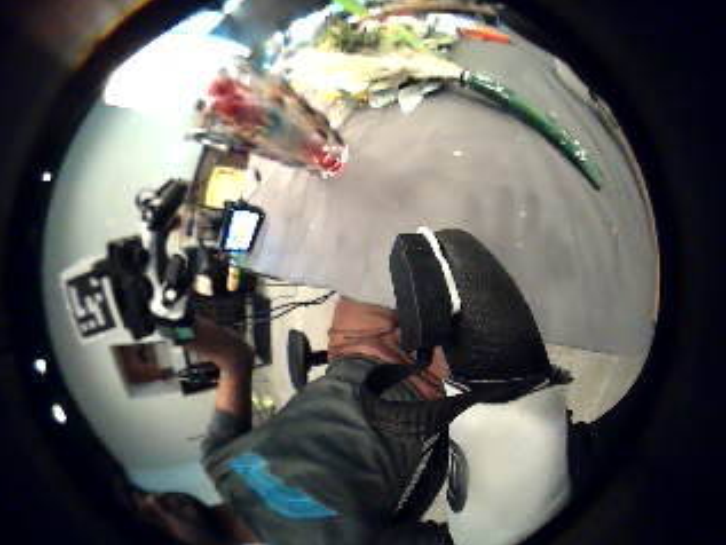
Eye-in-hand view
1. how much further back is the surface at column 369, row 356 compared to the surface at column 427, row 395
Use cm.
About 8.9 cm.
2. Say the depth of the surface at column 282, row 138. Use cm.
About 18.6 cm.
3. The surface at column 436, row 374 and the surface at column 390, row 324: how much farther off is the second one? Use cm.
About 11.5 cm.
